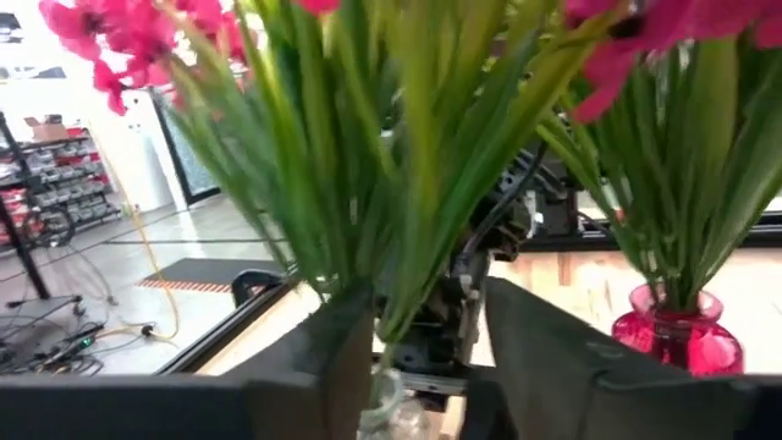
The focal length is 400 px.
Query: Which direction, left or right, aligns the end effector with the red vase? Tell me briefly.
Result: It's right for the red vase.
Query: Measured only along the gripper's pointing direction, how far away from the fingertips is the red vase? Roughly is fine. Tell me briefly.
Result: 0.05 m ahead.
